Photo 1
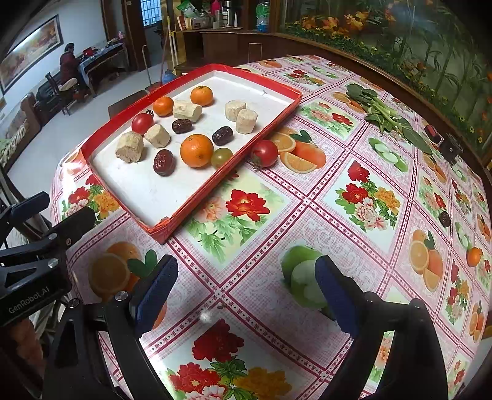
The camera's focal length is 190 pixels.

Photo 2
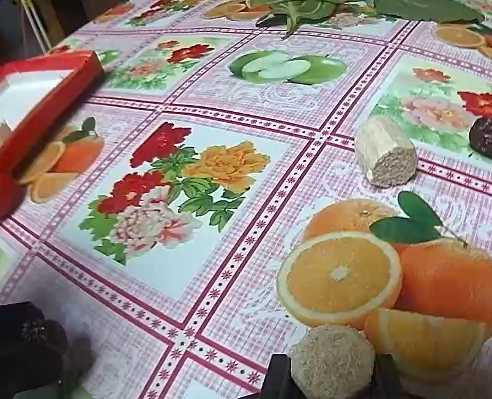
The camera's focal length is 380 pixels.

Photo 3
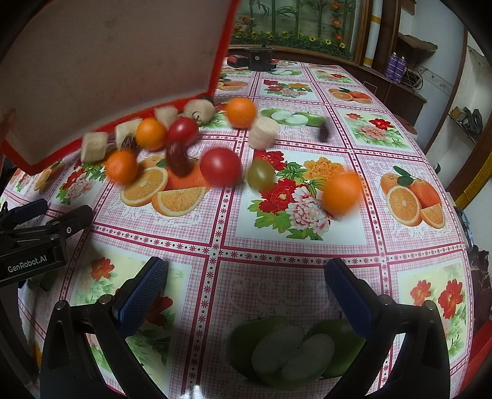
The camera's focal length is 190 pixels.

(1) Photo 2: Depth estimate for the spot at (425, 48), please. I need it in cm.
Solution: 24.8 centimetres.
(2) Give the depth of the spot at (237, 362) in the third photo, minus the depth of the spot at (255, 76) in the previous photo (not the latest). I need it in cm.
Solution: -17.8 centimetres.
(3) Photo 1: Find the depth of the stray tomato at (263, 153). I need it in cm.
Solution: 19.1 centimetres.
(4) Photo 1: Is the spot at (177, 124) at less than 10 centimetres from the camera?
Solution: No.
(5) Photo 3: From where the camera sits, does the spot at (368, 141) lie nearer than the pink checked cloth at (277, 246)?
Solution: No.
